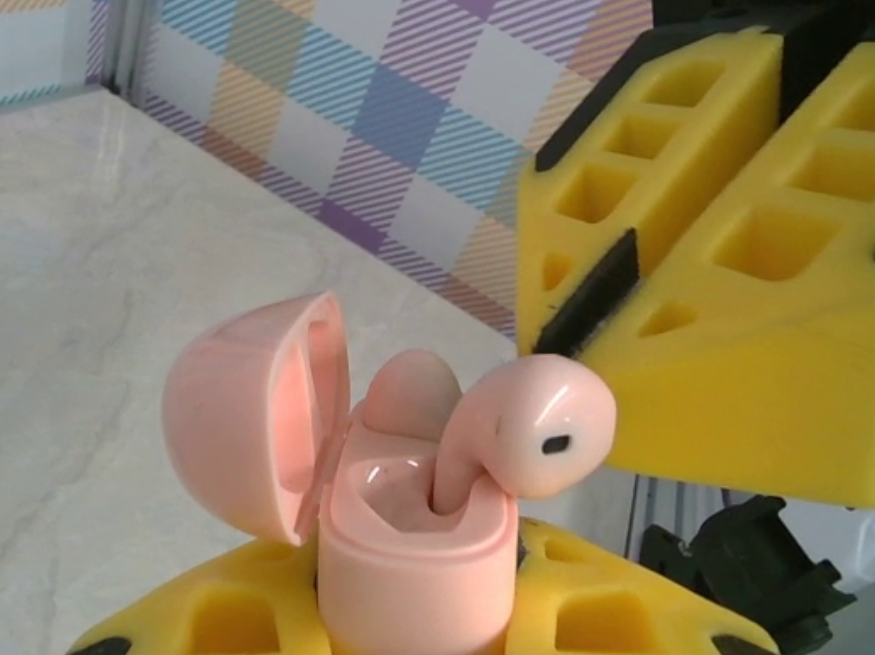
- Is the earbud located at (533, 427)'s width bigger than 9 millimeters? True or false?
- True
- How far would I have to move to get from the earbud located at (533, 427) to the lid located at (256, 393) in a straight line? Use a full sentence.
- A string stretched from the earbud located at (533, 427) to the lid located at (256, 393) would measure 27 millimeters.
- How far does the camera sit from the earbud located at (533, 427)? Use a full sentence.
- The depth of the earbud located at (533, 427) is 65 millimeters.
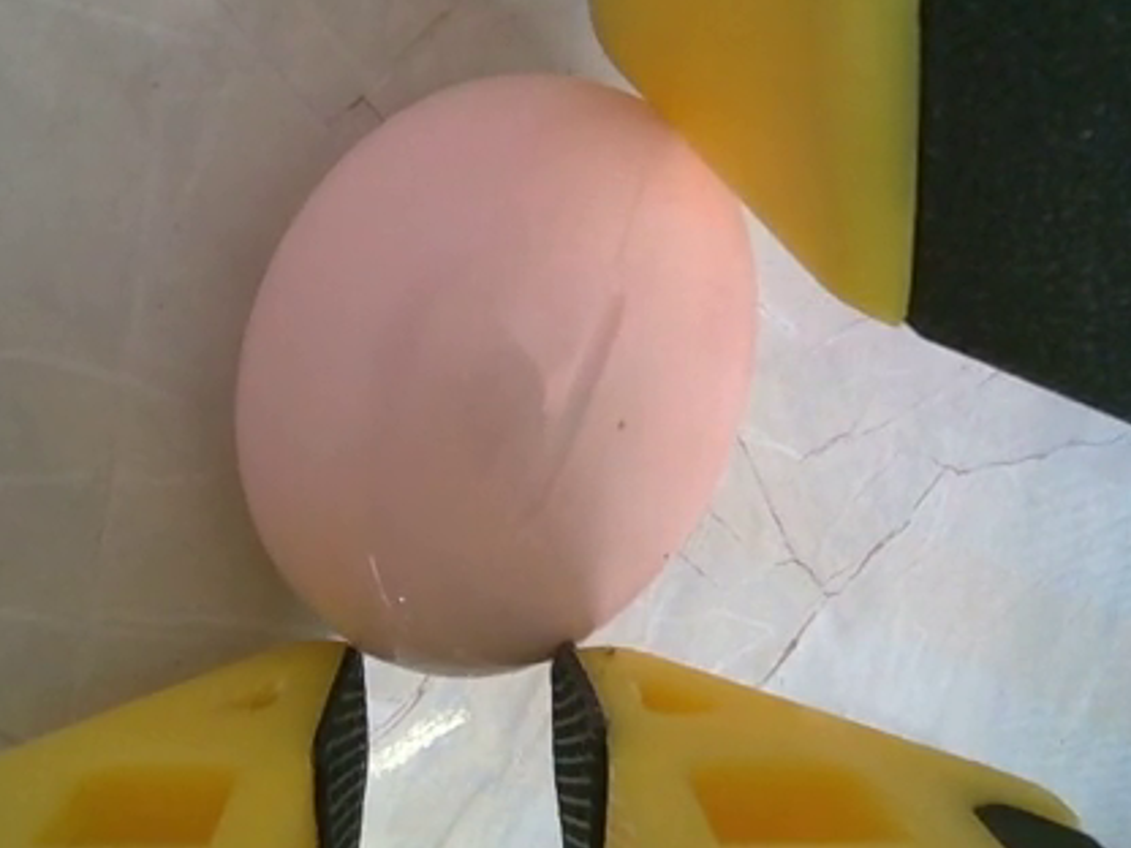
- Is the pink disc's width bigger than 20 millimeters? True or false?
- True
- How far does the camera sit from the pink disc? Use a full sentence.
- The depth of the pink disc is 73 millimeters.
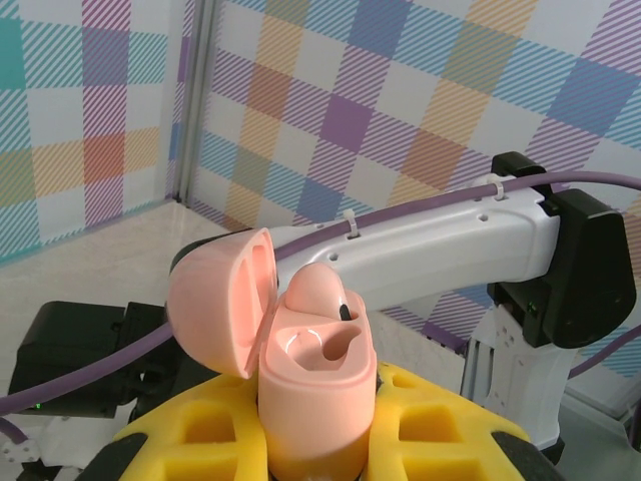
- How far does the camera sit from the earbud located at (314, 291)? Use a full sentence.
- The depth of the earbud located at (314, 291) is 87 millimeters.
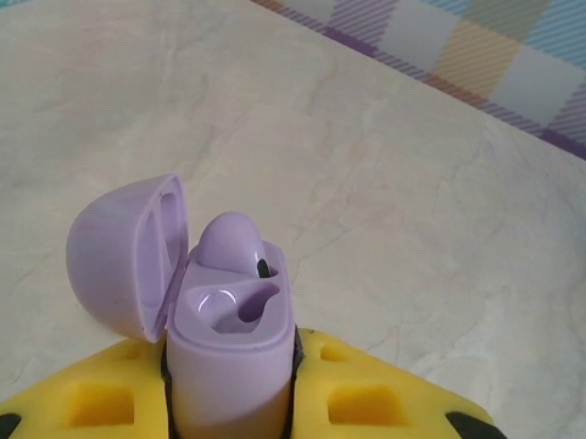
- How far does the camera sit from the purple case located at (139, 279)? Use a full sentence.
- The depth of the purple case located at (139, 279) is 76 millimeters.
